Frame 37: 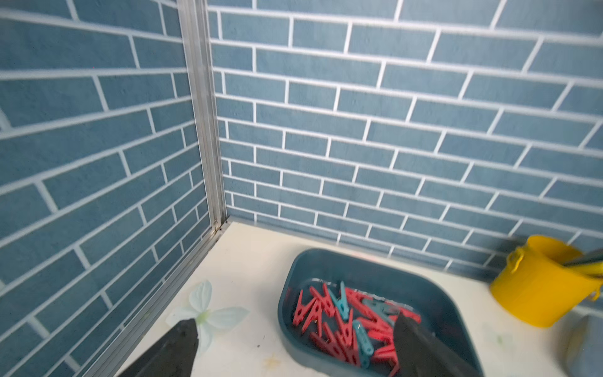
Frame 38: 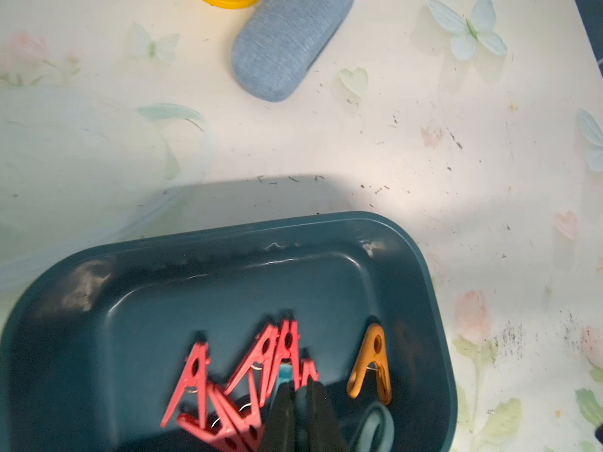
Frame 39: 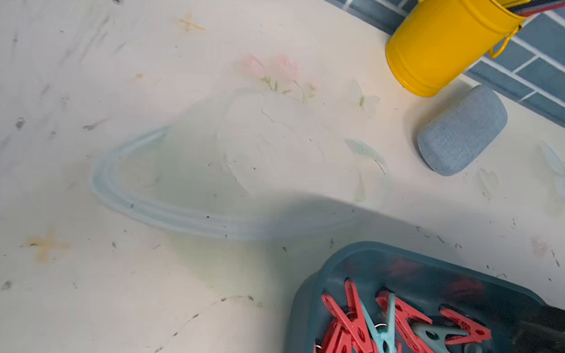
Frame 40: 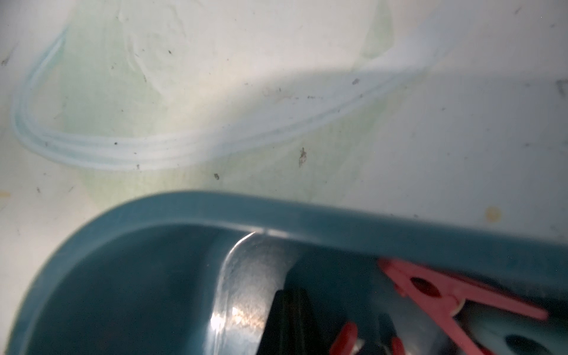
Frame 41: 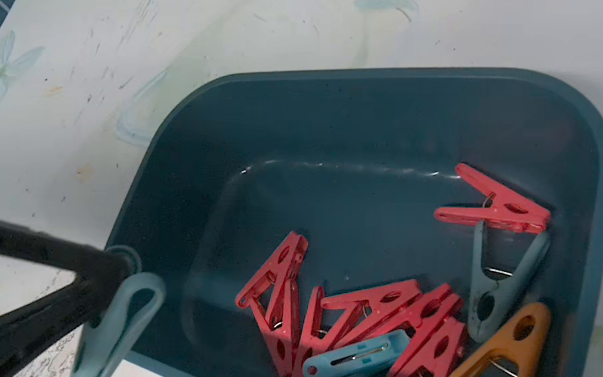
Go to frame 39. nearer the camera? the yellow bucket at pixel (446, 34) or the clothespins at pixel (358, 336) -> In the comparison between the yellow bucket at pixel (446, 34) and the clothespins at pixel (358, 336), the closer to the camera is the clothespins.
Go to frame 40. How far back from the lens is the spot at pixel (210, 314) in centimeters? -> In camera coordinates, the spot at pixel (210, 314) has a depth of 10.7 centimeters.
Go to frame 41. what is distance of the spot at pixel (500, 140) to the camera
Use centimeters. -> The image puts the spot at pixel (500, 140) at a depth of 23.8 centimeters.
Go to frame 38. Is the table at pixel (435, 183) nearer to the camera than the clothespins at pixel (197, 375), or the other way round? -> Measured from the camera, the closer of the clothespins at pixel (197, 375) and the table at pixel (435, 183) is the clothespins.
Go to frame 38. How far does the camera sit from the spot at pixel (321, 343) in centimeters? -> The distance between the lens and the spot at pixel (321, 343) is 20.8 centimeters.
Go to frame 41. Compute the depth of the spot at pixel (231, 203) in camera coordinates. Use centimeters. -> The estimated depth of the spot at pixel (231, 203) from the camera is 32.8 centimeters.
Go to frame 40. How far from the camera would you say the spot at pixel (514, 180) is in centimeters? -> The camera is separated from the spot at pixel (514, 180) by 8.5 centimeters.
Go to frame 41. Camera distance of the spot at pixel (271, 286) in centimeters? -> The z-distance from the camera to the spot at pixel (271, 286) is 28.1 centimeters.
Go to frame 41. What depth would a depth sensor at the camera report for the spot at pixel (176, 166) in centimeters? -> Seen from the camera, the spot at pixel (176, 166) lies at a depth of 30.1 centimeters.
